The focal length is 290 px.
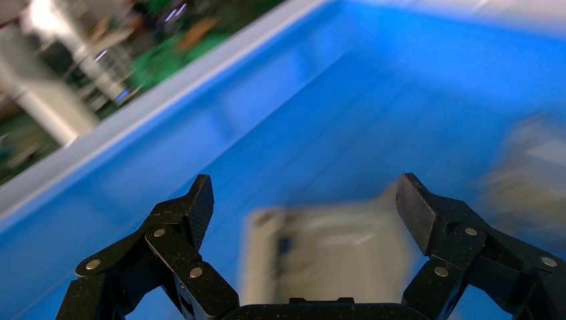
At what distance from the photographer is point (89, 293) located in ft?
0.27
